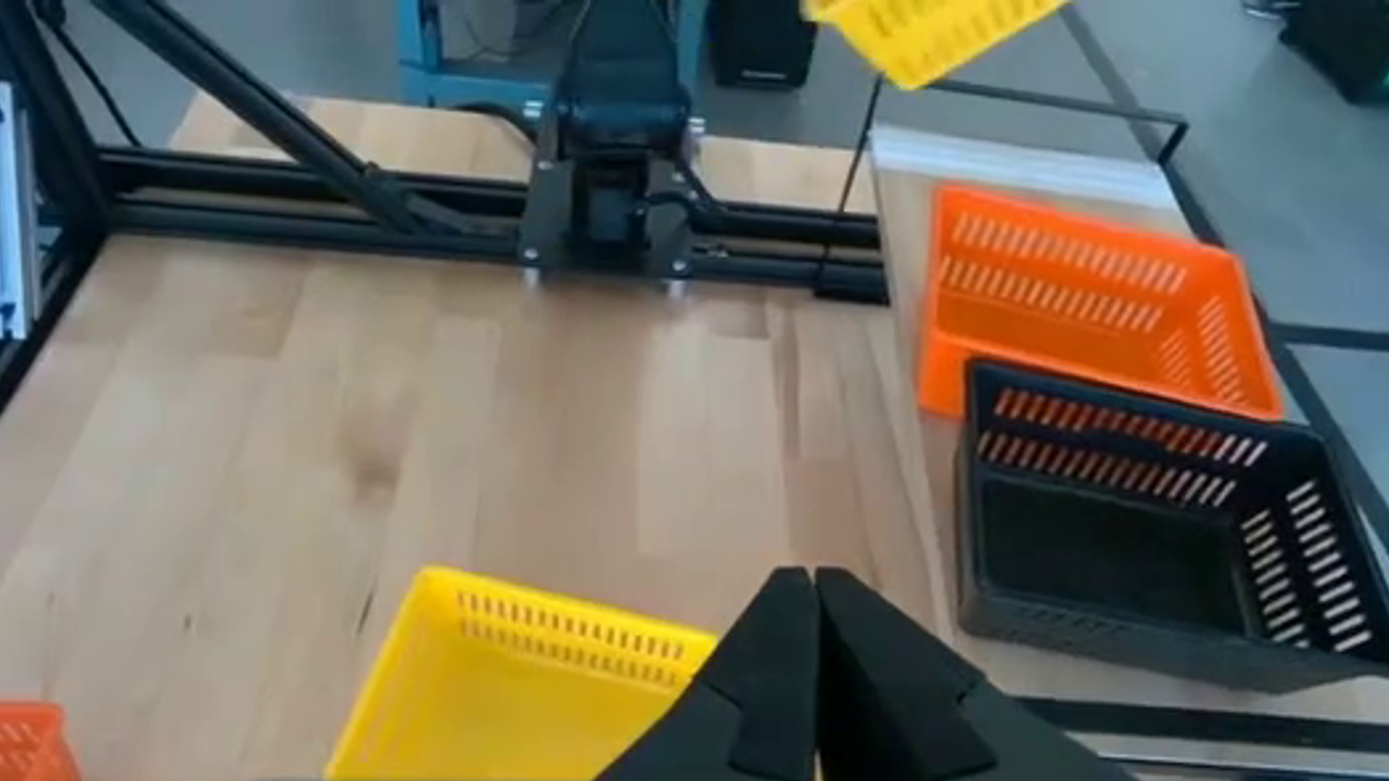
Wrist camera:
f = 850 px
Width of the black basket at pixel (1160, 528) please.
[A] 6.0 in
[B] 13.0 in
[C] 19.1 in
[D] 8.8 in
A

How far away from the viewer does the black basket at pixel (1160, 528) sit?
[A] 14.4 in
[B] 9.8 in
A

